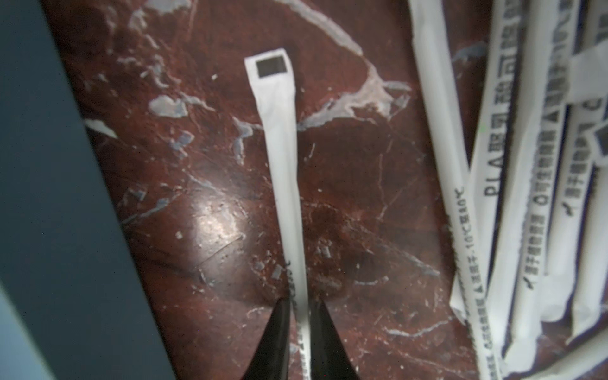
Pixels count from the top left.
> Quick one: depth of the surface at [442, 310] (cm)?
approx. 10.5 centimetres
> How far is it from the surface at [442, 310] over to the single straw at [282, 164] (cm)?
approx. 10.4 centimetres
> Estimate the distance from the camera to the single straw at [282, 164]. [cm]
approx. 8.1 centimetres
